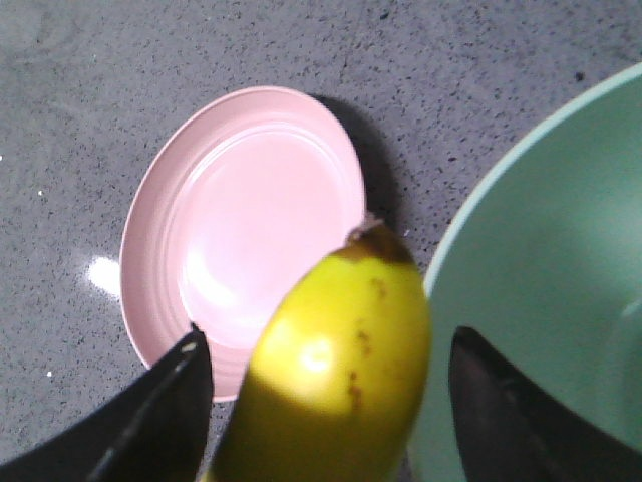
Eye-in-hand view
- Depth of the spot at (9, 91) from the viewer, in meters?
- Somewhere near 0.577 m.
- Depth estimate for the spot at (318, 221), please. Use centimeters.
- Close to 29.0 cm.
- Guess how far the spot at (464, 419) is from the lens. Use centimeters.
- Looks like 10.2 cm.
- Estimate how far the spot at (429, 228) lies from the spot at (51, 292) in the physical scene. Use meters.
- approx 0.336 m
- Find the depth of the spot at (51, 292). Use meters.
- The spot at (51, 292) sits about 0.422 m away.
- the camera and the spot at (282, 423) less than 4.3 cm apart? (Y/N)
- N
